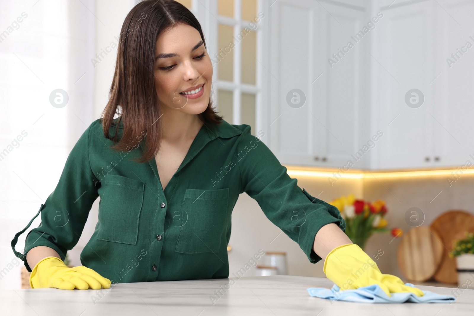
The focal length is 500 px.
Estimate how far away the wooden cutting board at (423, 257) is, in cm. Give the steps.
Endpoints: (421, 225), (421, 281)
True size ≈ 31.9 cm
Size in the image = 281 - 225 = 56 px
Distance from the camera = focal length * true size / size in the image = 500 * 31.9 / 56 = 284.8 cm
